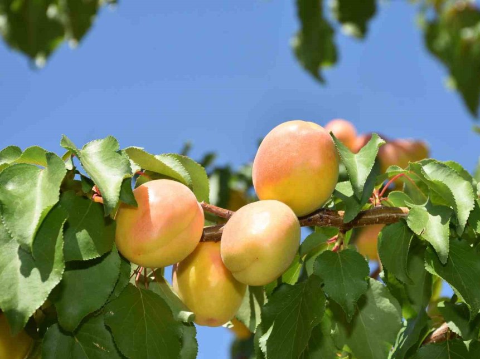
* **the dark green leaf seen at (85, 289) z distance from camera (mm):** 499
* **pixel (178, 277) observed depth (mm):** 557
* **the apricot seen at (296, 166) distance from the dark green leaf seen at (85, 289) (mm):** 133
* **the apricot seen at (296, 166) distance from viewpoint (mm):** 535
